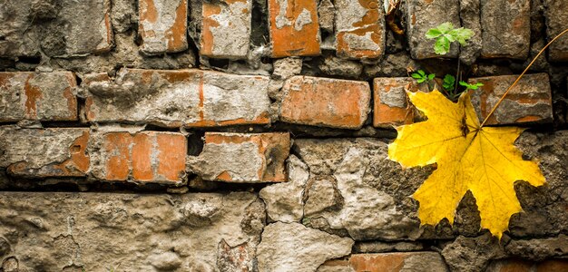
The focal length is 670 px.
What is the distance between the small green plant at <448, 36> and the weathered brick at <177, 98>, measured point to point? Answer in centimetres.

Looks like 36.4 centimetres.

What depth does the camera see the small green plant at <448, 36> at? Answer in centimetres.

Its depth is about 84.1 centimetres.

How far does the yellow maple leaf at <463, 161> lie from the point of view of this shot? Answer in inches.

Looks like 33.6 inches.

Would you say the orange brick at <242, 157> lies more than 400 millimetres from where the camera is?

yes

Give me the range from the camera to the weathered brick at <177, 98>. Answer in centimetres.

Roughly 89.6 centimetres.

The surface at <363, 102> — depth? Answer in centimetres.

The depth is 90.3 centimetres.

